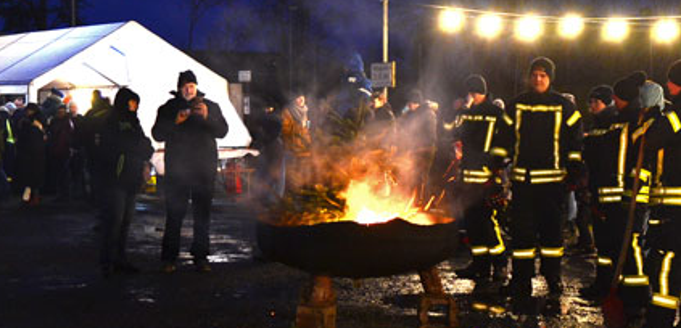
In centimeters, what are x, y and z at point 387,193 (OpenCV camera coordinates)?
(32, 21, 699)

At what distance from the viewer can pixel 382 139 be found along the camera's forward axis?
286 inches

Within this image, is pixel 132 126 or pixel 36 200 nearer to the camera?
pixel 132 126

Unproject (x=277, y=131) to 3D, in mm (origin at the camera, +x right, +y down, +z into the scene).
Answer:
(-869, -456, 13532)

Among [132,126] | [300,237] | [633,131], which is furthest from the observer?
[132,126]

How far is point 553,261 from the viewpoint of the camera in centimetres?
827

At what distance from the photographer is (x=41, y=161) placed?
1598 centimetres

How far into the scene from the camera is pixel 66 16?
165 feet

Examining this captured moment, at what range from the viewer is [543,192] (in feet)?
26.5

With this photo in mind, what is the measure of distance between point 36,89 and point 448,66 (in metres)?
19.0

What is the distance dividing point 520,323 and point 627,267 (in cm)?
86

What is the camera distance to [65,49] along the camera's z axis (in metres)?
21.6

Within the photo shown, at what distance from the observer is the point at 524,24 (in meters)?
17.0

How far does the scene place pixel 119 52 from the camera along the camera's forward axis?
71.8ft

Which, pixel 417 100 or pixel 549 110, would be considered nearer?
pixel 549 110

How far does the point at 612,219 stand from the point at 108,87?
50.8ft

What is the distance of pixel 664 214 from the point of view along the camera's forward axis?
6.95m

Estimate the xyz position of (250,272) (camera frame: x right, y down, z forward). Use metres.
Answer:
(-0.87, 1.04, 9.42)

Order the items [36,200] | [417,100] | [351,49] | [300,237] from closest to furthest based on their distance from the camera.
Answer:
[300,237]
[417,100]
[36,200]
[351,49]

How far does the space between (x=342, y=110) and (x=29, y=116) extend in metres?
9.18

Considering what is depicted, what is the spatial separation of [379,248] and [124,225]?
3665mm

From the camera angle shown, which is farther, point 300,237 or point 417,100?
point 417,100

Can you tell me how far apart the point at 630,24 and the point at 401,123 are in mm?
8222
